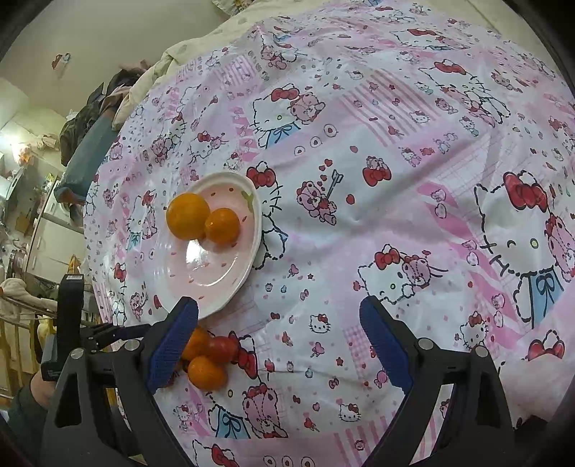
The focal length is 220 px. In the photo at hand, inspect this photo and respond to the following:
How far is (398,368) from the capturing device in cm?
6.4

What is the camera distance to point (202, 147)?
1.136 ft

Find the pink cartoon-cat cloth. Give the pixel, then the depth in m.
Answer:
(395, 201), 0.181 m

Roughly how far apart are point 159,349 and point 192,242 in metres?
0.251

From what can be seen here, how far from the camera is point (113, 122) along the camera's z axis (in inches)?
23.41

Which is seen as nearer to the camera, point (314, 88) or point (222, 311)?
point (222, 311)

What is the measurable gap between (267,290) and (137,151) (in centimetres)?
54.8

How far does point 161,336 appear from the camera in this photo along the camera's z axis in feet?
0.244

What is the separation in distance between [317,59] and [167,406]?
593 millimetres

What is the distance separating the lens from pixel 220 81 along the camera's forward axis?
37.8cm

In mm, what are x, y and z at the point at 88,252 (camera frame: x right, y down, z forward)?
(-484, 32, 409)

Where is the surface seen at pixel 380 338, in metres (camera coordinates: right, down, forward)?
(0.044, 0.043, 0.082)

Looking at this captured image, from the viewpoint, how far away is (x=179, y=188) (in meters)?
0.336

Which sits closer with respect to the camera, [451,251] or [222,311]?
[451,251]

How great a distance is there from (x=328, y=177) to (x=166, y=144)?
1.281 feet

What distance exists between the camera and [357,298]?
17.1 cm

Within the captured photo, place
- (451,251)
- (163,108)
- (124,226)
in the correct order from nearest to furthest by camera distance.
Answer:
(451,251) → (124,226) → (163,108)

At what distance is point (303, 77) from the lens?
0.287 meters
